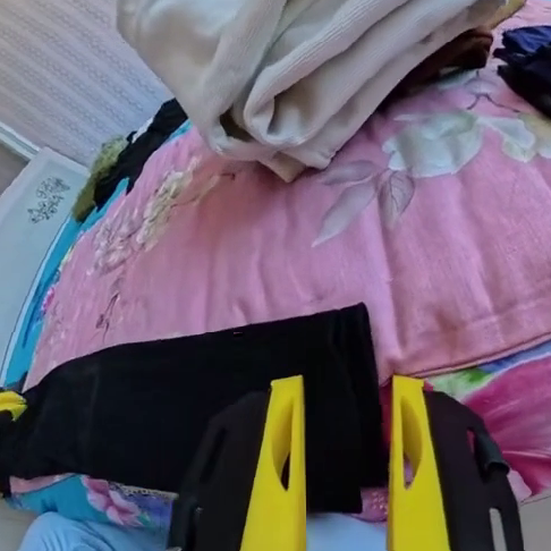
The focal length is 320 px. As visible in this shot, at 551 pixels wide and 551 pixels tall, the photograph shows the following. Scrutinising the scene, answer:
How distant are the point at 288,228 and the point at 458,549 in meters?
0.210

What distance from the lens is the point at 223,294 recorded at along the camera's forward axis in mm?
232

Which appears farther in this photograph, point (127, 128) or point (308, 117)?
point (127, 128)

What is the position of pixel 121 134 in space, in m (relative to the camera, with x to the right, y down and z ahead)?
(-0.810, -0.774, 1.579)

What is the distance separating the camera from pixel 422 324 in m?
0.139

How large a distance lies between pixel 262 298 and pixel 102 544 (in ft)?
1.711

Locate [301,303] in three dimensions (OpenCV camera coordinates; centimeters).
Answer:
(1.4, 1.6, 18.4)

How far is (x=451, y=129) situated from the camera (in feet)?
0.628

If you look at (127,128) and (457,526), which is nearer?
(457,526)

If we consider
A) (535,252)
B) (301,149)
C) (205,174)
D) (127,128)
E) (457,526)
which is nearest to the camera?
(457,526)

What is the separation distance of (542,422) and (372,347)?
0.298ft

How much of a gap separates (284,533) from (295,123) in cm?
20.8

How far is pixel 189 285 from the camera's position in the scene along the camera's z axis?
0.894ft

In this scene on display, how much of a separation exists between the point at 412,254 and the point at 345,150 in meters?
0.124

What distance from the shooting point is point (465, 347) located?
0.401ft

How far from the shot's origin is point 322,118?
0.195m

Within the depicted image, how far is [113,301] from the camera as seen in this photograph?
413mm

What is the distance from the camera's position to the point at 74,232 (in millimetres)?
1198

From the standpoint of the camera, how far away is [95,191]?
1.035m

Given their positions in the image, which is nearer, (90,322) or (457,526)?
(457,526)

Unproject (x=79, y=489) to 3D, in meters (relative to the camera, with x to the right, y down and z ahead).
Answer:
(-0.284, 0.254, 0.328)

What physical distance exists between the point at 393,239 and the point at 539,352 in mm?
96

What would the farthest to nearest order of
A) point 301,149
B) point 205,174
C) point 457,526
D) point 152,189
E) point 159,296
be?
point 152,189, point 205,174, point 159,296, point 301,149, point 457,526
